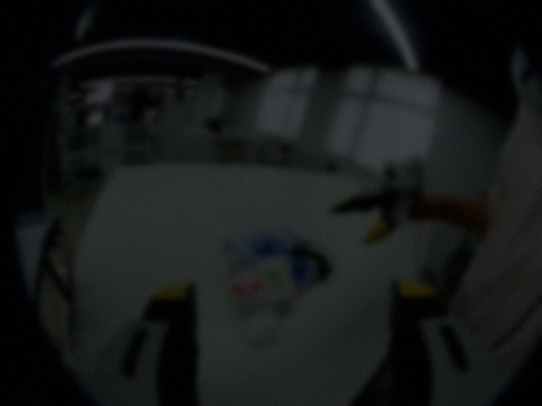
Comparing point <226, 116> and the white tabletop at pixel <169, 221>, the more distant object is point <226, 116>.
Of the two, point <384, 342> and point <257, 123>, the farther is point <257, 123>.
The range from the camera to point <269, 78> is three hundred seventy-eight centimetres.
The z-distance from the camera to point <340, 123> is two hundred seventy centimetres.
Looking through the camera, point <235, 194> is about seventy-two centimetres away.
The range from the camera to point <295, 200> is eighty-four centimetres.
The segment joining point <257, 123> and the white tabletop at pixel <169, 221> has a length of four hundred forty centimetres.
